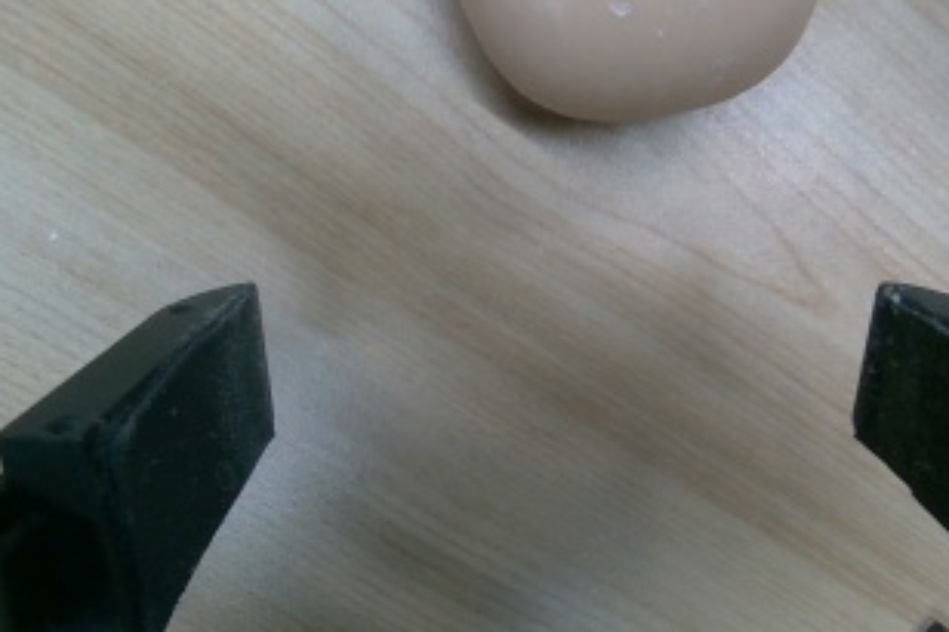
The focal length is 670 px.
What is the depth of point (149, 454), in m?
0.064
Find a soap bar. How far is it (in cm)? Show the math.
Location: (639, 7)
Opposite edges: (469, 23), (805, 23)
Apparent size = 805 - 469 = 336 px
Physical size ~ 4.6 cm
Depth = focal length * physical size / apparent size = 670 * 4.6 / 336 = 9.2 cm
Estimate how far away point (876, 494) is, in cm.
12.6
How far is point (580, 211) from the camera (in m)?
0.113
